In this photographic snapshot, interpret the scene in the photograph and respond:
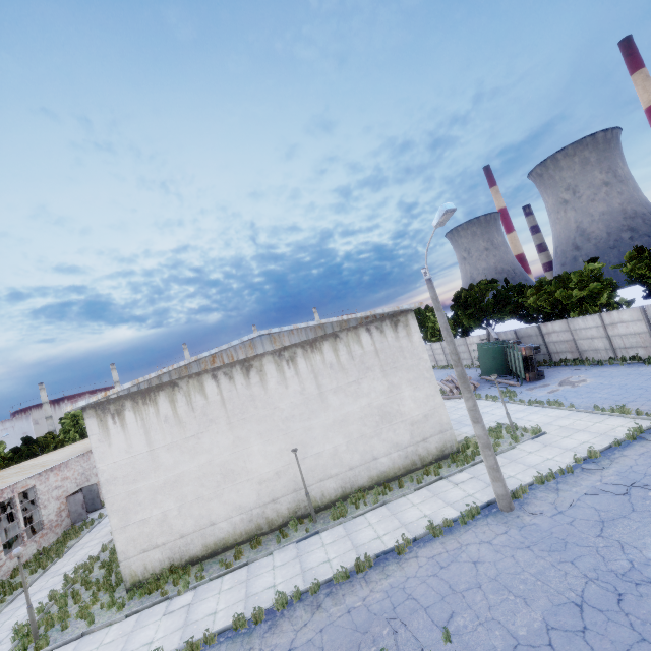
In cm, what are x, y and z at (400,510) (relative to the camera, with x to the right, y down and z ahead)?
(308, 762, 1343)

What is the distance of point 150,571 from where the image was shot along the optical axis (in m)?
13.8

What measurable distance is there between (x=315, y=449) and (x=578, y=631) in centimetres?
1067

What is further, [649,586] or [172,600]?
[172,600]

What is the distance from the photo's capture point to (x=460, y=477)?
14.5 meters

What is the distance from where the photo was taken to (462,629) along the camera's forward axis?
7590mm

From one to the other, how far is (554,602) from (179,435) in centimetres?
1401

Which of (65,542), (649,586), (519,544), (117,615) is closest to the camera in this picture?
(649,586)

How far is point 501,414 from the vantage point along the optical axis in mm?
20828

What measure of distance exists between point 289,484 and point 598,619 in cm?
1134

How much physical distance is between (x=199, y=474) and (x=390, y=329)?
37.8 ft

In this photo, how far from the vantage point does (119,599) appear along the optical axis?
12.6m

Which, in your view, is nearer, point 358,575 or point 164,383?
point 358,575

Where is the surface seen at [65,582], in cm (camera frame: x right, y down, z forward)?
(-1262, 1247, 1580)

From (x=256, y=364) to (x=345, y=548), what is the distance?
8434mm

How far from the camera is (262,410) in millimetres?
15570

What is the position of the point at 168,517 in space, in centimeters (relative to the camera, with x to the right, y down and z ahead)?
(-686, 837, 1421)

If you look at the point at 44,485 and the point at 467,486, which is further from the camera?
the point at 44,485

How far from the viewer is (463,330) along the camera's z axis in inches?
2110

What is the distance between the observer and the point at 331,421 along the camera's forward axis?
16.1m

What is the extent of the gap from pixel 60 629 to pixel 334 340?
1582 centimetres

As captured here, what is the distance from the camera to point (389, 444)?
16.5m

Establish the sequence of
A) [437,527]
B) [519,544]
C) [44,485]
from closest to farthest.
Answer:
[519,544] → [437,527] → [44,485]
